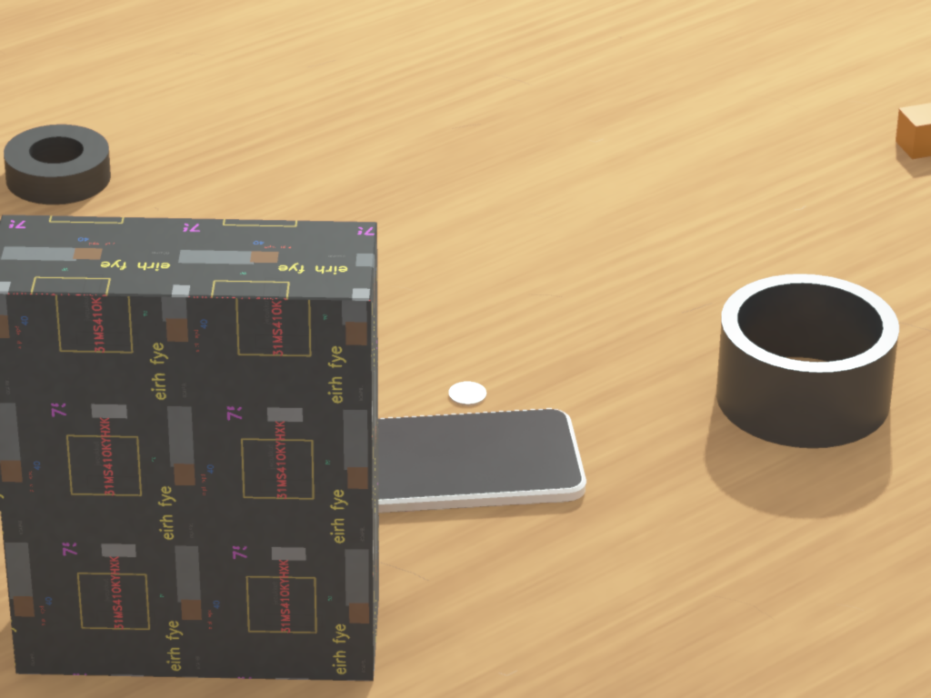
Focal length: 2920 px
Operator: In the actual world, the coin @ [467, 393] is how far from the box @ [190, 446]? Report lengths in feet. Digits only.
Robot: 1.0
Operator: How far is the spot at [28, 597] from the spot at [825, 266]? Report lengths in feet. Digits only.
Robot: 1.8
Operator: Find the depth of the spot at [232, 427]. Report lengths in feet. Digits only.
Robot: 4.2
